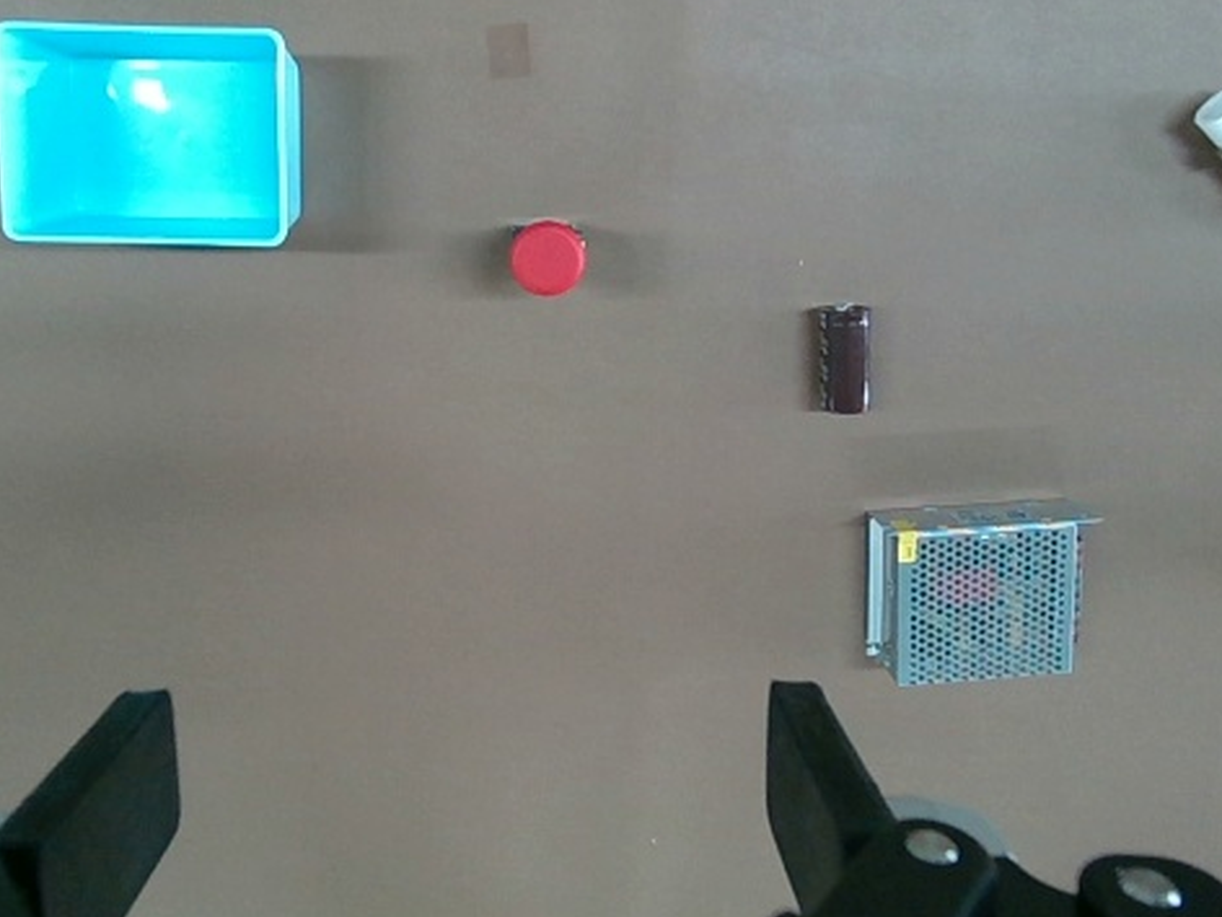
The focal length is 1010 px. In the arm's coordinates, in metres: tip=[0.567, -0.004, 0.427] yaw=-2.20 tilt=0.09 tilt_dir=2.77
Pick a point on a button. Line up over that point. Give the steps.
Button: pixel (550, 255)
Going straight down, the gripper lands at: (507, 308)
Error right in the image ~ 0.024 m
Error up in the image ~ 0.038 m
Image right, in the arm's axes = (cos(yaw), sin(yaw)) = (cos(-2.20), sin(-2.20)) = (-0.589, -0.808)
Image up, in the arm's axes = (-sin(yaw), cos(yaw)) = (0.808, -0.589)
Move = error right * image right + error up * image up = 0.024 * (-0.589, -0.808) + 0.038 * (0.808, -0.589) = (0.017, -0.042) m
Target = tip + move = (0.567, -0.004) + (0.017, -0.042) = (0.584, -0.046) m
Distance to move = sqrt(0.017**2 + (-0.042)**2) = 0.045 m
Lined up already (within 0.02 m)? 0.045 >= 0.02, so no
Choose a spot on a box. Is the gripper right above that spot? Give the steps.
Box: pixel (293, 141)
Going straight down, the gripper lands at: (507, 308)
Error right in the image ~ -0.115 m
Error up in the image ~ 0.100 m
Image right, in the arm's axes = (cos(yaw), sin(yaw)) = (cos(-2.20), sin(-2.20)) = (-0.589, -0.808)
Image up, in the arm's axes = (-sin(yaw), cos(yaw)) = (0.808, -0.589)
Move = error right * image right + error up * image up = -0.115 * (-0.589, -0.808) + 0.100 * (0.808, -0.589) = (0.149, 0.034) m
Target = tip + move = (0.567, -0.004) + (0.149, 0.034) = (0.716, 0.030) m
Distance to move = sqrt(0.149**2 + 0.034**2) = 0.153 m
Lined up (within 0.02 m)? 0.153 >= 0.02, so no
